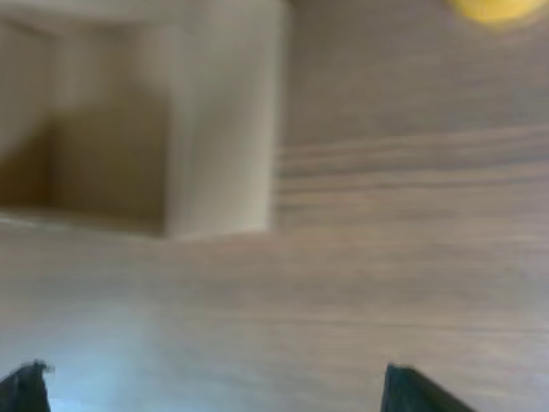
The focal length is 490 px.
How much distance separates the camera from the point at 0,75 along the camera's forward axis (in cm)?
32.6

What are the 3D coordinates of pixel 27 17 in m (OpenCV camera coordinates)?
(-0.172, -0.132, 0.321)

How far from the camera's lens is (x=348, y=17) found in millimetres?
275

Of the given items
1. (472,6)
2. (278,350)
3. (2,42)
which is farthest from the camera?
(2,42)

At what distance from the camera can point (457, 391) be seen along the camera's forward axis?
0.256m

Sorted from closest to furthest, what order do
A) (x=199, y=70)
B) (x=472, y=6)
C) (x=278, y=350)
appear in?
(x=199, y=70) → (x=472, y=6) → (x=278, y=350)

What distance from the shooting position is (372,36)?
270 mm

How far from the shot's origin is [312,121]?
0.931ft

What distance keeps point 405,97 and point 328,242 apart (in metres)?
0.088

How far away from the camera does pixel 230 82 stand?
0.243m

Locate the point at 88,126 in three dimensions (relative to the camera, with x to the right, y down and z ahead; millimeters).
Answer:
(-139, -60, 349)

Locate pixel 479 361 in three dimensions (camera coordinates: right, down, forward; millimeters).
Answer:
(101, 78, 252)

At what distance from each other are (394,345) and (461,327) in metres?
0.035

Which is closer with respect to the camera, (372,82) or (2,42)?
(372,82)

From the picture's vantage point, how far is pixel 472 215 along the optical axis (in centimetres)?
25.3

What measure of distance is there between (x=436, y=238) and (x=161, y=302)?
0.181 meters

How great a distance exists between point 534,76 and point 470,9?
4.5cm

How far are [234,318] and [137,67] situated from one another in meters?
0.184

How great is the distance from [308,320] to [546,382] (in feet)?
0.389

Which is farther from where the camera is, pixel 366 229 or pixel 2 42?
pixel 2 42

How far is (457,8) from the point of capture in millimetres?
253

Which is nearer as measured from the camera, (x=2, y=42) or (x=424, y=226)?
(x=424, y=226)

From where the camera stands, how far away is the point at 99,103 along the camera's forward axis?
34.5 cm
